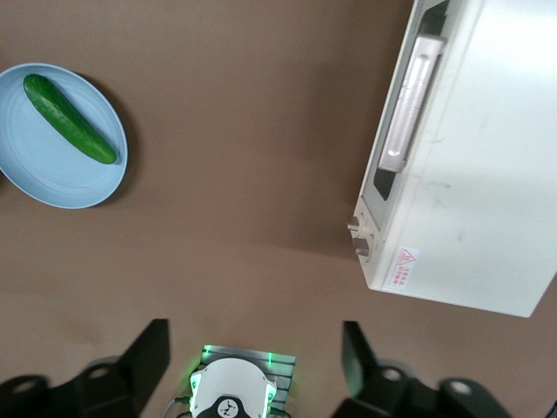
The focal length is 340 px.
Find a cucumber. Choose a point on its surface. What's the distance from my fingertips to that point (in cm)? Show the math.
Where the fingertips would meet: pixel (261, 324), depth ≈ 15.5 cm
Cucumber: pixel (49, 100), depth ≈ 48.7 cm
Forward = object depth − fingertip depth = 48.7 − 15.5 = 33.2 cm
Right of the fingertips ≈ -33.3 cm
Down from the fingertips ≈ -21.3 cm
Straight-line distance = √(forward² + right² + down²) = √(33.2² + (-33.3)² + (-21.3)²) = 51.6 cm
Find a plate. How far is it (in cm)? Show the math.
Pixel: (41, 163)
Opposite edges: (63, 69), (63, 207)
Apparent size = 207 − 69 = 138 px
True size ≈ 22.5 cm
Depth = focal length × true size / apparent size = 340 × 22.5 / 138 = 55.4 cm
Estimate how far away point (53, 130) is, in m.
0.537
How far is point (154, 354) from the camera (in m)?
0.126
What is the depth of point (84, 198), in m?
0.569
